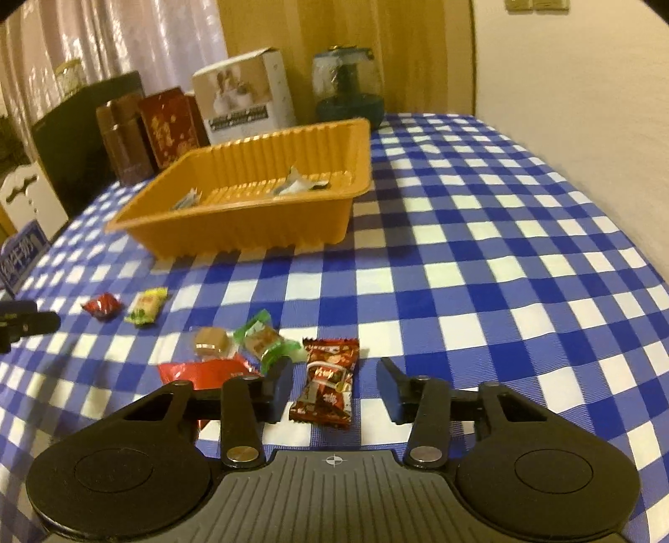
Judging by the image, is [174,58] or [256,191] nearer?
[256,191]

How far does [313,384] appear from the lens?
0.545 feet

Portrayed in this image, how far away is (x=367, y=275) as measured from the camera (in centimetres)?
24.6

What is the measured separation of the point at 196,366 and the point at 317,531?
134 millimetres

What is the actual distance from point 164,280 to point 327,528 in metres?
0.304

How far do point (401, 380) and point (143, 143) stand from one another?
67.0 centimetres

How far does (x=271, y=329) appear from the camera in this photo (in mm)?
200

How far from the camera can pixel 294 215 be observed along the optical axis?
0.249m

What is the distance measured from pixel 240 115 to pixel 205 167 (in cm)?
12.8

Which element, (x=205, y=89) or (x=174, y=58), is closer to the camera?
(x=205, y=89)

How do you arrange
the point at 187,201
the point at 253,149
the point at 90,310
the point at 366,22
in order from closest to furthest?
the point at 90,310, the point at 187,201, the point at 253,149, the point at 366,22

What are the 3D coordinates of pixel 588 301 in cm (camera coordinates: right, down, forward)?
(20.4, 1.0, 18.9)

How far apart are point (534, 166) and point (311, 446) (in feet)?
1.487

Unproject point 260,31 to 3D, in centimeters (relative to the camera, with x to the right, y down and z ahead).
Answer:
(-14.6, -50.9, 44.8)

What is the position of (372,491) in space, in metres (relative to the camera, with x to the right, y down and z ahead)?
(0.007, 0.036, 0.047)

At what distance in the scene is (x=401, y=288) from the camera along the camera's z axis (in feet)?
0.759

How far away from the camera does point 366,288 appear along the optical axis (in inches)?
9.32

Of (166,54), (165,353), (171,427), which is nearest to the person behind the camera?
(171,427)

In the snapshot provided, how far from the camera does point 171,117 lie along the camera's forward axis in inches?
18.57

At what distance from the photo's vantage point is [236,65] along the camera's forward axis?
38.8cm

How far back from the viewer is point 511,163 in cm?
37.8

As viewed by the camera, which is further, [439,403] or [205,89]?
[205,89]

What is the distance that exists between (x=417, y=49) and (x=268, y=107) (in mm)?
339
